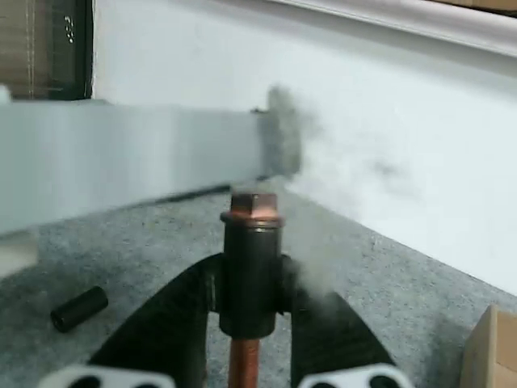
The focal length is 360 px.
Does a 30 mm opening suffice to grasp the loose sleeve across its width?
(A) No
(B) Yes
B
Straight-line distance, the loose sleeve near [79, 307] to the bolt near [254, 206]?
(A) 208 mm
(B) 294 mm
A
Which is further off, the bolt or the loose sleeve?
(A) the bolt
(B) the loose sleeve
B
